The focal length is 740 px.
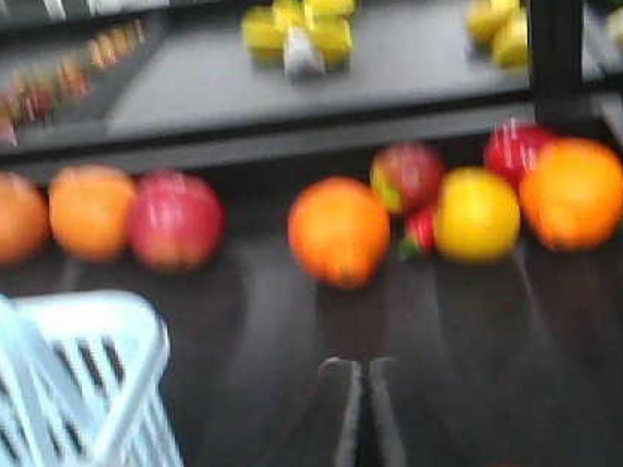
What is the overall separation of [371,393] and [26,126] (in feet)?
3.961

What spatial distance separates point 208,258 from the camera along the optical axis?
0.770m

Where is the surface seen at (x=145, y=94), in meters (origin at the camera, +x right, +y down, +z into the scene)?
(-0.270, -0.229, 1.247)

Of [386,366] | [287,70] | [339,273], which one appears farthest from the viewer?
[287,70]

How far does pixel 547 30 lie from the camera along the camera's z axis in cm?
73.4

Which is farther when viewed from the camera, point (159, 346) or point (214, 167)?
point (214, 167)

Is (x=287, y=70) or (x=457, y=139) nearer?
(x=457, y=139)

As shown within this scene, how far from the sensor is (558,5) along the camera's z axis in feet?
2.350

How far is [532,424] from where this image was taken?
1.630ft

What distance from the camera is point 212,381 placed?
23.86 inches

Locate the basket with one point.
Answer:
(23,418)

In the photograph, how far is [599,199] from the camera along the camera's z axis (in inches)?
24.17

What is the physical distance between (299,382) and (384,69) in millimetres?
683

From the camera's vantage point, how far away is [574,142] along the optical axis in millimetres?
750

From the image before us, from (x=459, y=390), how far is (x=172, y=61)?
1.009m

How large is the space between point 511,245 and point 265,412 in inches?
10.85

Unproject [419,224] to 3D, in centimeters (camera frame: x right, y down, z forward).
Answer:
(10.2, -0.9, 69.0)

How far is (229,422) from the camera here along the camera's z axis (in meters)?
0.562
